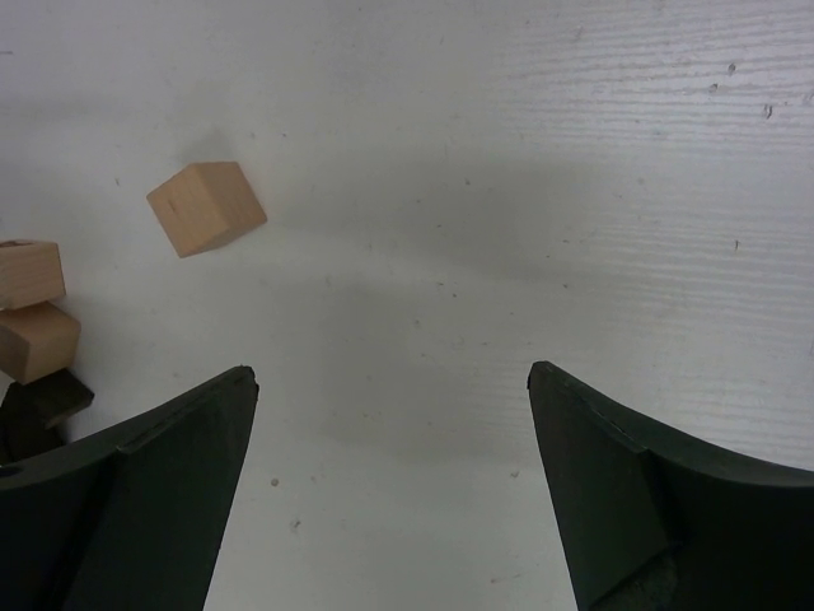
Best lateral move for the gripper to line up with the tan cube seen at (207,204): left.
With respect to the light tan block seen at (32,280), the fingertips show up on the right side of the frame.
